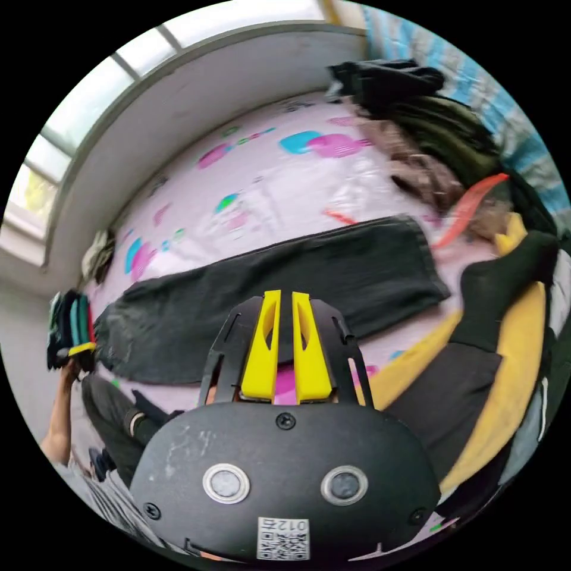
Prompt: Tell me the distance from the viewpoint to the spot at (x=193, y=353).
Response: 36.1 centimetres

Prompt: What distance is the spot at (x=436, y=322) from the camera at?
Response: 26.3 centimetres

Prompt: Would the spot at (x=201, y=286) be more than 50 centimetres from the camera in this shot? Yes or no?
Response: No

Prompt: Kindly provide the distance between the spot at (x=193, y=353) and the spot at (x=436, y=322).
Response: 55.5 centimetres

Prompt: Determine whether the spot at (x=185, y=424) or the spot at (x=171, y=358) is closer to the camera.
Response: The spot at (x=185, y=424)

